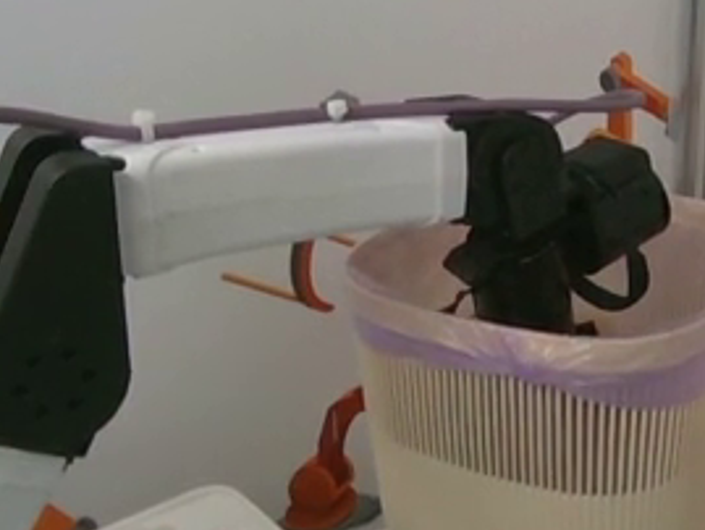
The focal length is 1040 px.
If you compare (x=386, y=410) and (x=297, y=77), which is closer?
(x=386, y=410)

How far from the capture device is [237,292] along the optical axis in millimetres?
857

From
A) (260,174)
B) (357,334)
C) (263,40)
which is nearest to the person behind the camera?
(260,174)

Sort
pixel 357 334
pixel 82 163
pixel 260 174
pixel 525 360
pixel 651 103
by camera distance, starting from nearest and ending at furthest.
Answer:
pixel 82 163 → pixel 260 174 → pixel 525 360 → pixel 357 334 → pixel 651 103

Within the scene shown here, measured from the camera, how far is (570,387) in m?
0.544

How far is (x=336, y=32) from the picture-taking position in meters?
0.812

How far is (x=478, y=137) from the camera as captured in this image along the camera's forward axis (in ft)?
1.704

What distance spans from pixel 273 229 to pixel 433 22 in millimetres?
407

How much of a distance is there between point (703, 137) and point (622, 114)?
0.289ft

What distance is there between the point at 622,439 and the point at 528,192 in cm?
14.7

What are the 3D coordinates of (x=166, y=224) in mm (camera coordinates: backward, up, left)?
(-461, 18, 78)

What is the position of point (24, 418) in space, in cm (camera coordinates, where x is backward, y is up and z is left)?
(-45.3, -6.2, 13.2)

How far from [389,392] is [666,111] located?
48.3 cm

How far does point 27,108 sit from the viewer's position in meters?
0.754

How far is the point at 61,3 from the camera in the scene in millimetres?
736

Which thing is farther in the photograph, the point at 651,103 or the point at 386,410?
the point at 651,103

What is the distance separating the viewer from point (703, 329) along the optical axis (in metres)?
0.538

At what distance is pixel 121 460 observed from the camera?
86.9 cm

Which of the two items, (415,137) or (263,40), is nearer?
(415,137)

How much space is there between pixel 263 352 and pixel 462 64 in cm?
29.2

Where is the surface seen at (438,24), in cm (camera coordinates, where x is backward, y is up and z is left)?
(-84.0, 19.7, -7.2)

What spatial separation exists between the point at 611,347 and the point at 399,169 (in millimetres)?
144

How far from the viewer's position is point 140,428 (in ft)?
2.839
